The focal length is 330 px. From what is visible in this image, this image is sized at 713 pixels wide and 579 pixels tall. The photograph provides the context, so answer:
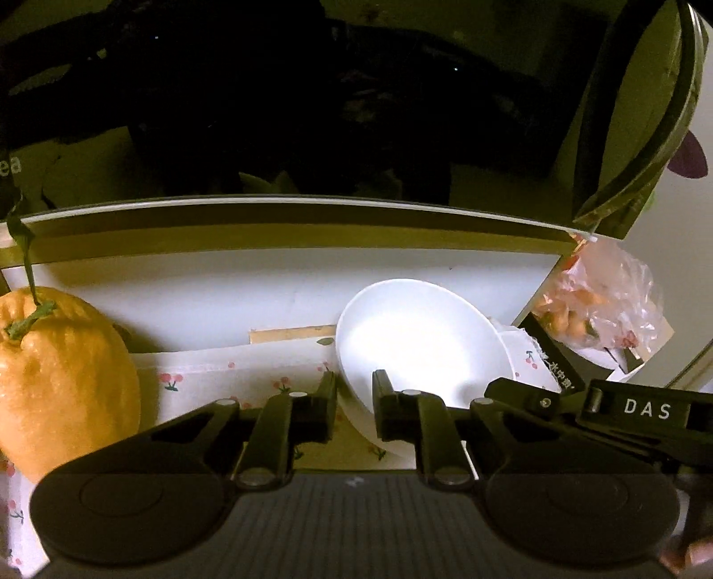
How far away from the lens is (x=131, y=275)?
0.527 feet

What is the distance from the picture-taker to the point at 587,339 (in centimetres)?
41.4

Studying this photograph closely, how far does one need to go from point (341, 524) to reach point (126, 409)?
12.8 centimetres

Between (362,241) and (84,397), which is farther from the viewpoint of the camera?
(362,241)

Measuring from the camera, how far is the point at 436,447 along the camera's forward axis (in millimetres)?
70

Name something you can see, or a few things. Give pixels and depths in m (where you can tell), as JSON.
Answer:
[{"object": "large yellow citrus fruit", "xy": [58, 378]}, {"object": "white back panel", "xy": [268, 290], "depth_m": 0.203}, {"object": "cherry-print cloth", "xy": [249, 378], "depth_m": 0.193}, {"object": "white bowl", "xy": [423, 342], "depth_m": 0.218}]

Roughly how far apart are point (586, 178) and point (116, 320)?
0.299 meters

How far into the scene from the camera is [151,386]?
0.167 m

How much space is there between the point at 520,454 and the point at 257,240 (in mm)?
161

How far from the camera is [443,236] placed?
0.720ft

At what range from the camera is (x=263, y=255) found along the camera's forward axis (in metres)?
0.187

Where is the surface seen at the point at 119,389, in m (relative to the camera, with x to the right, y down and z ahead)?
(-0.105, 0.038, 0.118)

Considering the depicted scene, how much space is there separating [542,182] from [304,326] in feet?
0.586

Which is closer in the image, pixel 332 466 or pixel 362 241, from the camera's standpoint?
pixel 332 466

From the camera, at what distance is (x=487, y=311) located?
12.45 inches

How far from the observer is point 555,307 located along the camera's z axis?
17.35 inches

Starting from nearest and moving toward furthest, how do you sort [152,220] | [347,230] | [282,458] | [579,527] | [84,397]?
[579,527], [282,458], [84,397], [152,220], [347,230]

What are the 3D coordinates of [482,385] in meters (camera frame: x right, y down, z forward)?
(0.082, 0.052, 0.198)
